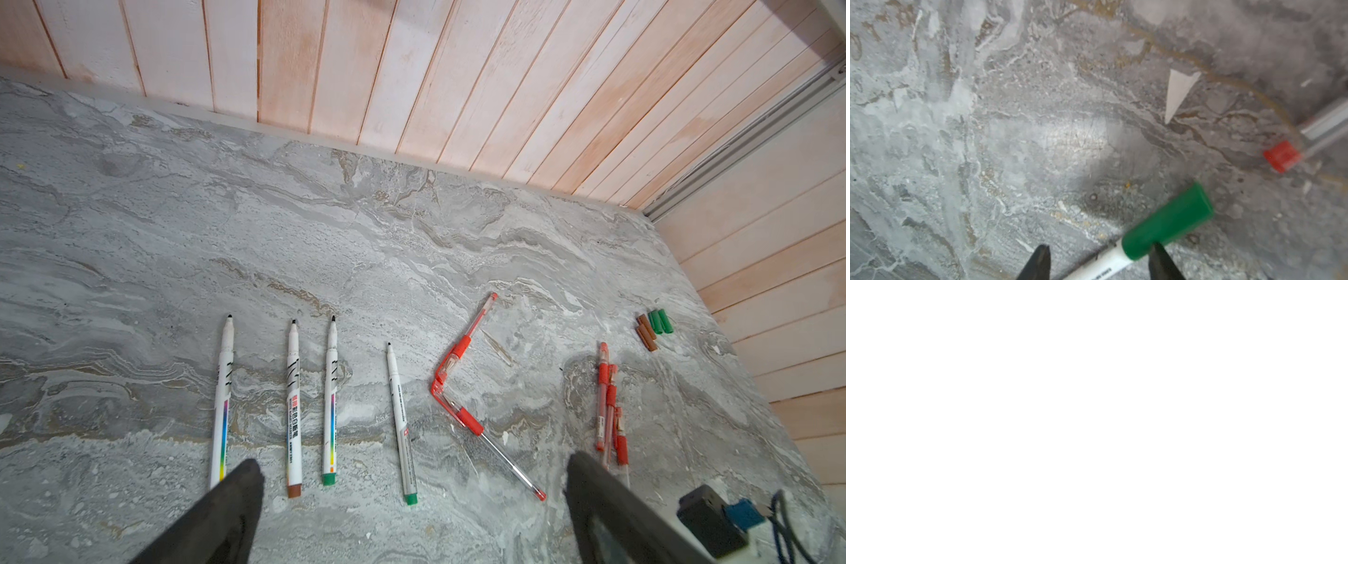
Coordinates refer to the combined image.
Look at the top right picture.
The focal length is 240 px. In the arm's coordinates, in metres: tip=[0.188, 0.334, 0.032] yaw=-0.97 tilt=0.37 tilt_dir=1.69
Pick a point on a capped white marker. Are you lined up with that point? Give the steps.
Capped white marker: pixel (1095, 272)
Where the gripper would land: (1109, 224)
Offset right in the image ≈ -0.005 m
Offset up in the image ≈ -0.023 m
Image right, in the arm's axes = (cos(yaw), sin(yaw)) = (cos(-0.97), sin(-0.97)) = (0.565, -0.825)
Image up, in the arm's axes = (-sin(yaw), cos(yaw)) = (0.825, 0.565)
Move = offset right × image right + offset up × image up = -0.005 × (0.565, -0.825) + (-0.023) × (0.825, 0.565) = (-0.022, -0.009) m
Goal = tip + move = (0.188, 0.334) + (-0.022, -0.009) = (0.166, 0.325) m
Distance to move = √((-0.022)² + (-0.009)²) = 0.024 m
Lined up (within 0.02 m)? 0.024 ≥ 0.02, so no
